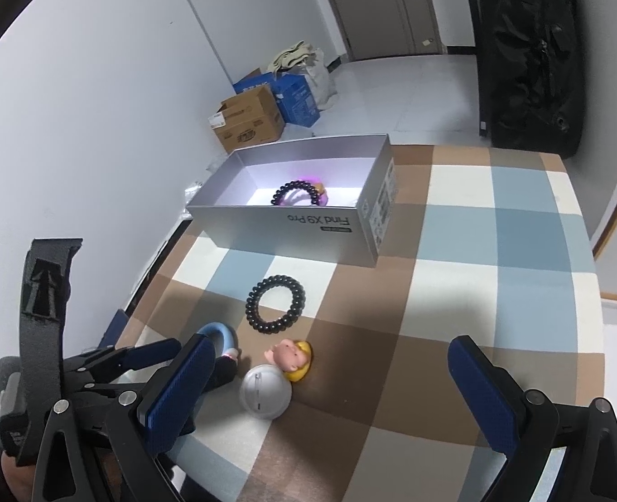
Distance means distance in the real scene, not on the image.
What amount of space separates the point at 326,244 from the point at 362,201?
1.95 inches

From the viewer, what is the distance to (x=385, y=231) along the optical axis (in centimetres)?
22.8

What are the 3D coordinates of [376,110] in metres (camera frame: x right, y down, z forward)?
(0.339, -0.727, 1.284)

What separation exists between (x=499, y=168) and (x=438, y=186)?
2.84 inches

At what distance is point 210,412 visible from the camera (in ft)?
0.585

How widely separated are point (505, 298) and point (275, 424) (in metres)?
0.176

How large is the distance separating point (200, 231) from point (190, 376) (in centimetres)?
27.6

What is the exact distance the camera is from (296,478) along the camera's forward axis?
13.0 centimetres

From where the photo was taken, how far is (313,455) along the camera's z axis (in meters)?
0.138

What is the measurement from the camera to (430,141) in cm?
97.5

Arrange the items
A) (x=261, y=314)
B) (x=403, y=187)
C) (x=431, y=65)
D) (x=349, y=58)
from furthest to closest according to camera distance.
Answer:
(x=349, y=58) → (x=431, y=65) → (x=403, y=187) → (x=261, y=314)

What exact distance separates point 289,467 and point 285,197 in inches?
9.44

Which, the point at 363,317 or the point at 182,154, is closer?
the point at 363,317

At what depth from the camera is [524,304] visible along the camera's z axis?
5.60 inches

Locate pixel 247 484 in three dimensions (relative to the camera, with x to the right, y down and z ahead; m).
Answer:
(-0.045, 0.153, 0.134)

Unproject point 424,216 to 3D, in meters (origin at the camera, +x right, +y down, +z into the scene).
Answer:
(0.099, -0.030, 0.224)

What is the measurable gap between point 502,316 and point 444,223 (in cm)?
9.4

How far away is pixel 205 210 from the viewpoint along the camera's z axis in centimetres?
24.4

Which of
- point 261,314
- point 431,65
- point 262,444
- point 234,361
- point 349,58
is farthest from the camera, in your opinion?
point 349,58

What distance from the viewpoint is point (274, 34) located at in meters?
1.371

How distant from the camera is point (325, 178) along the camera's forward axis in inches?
11.23

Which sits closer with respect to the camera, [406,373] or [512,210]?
[406,373]
